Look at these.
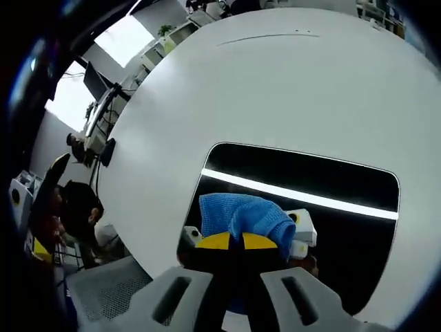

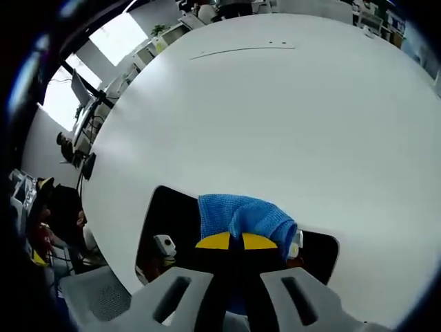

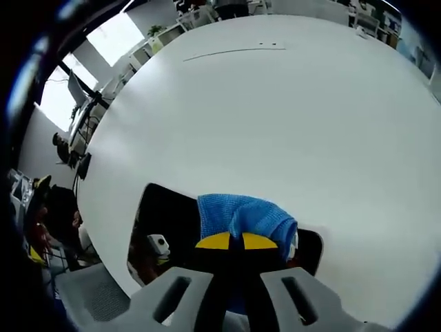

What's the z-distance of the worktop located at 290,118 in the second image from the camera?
16 cm

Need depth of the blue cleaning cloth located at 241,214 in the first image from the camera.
11 cm

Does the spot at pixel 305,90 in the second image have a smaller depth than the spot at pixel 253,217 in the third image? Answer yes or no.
No

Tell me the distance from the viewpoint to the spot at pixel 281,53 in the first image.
21 cm

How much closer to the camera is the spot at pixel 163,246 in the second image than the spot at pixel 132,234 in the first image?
5 cm

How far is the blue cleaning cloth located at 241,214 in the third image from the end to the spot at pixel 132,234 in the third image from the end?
23 cm

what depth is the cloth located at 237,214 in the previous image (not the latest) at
11 cm

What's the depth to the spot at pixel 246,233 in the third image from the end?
11 cm

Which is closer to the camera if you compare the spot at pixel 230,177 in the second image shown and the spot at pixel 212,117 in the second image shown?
The spot at pixel 230,177 in the second image shown

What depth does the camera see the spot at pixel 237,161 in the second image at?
16 cm

